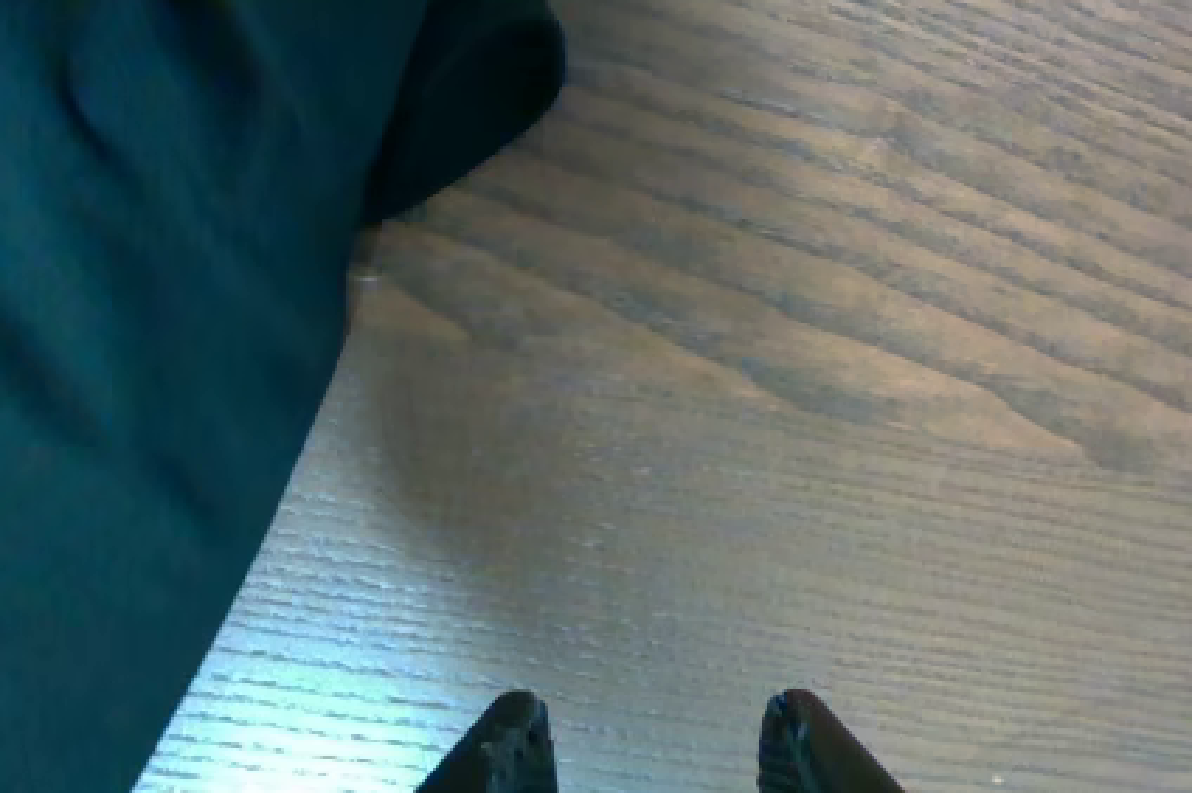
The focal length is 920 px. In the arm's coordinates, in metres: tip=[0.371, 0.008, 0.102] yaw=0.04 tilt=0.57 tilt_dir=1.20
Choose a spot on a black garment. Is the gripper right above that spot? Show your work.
Black garment: pixel (74, 88)
Where the gripper would land: (528, 595)
Offset right in the picture ≈ -0.085 m
Offset up in the picture ≈ 0.094 m
Picture right, in the arm's axes = (cos(yaw), sin(yaw)) = (cos(0.04), sin(0.04)) = (0.999, 0.040)
Picture up, in the arm's axes = (-sin(yaw), cos(yaw)) = (-0.040, 0.999)
Move = offset right × picture right + offset up × picture up = -0.085 × (0.999, 0.040) + 0.094 × (-0.040, 0.999) = (-0.089, 0.091) m
New position = tip + move = (0.371, 0.008) + (-0.089, 0.091) = (0.282, 0.099) m
Distance to move = √((-0.089)² + 0.091²) = 0.127 m
Lined up (within 0.02 m)? 0.127 ≥ 0.02, so no
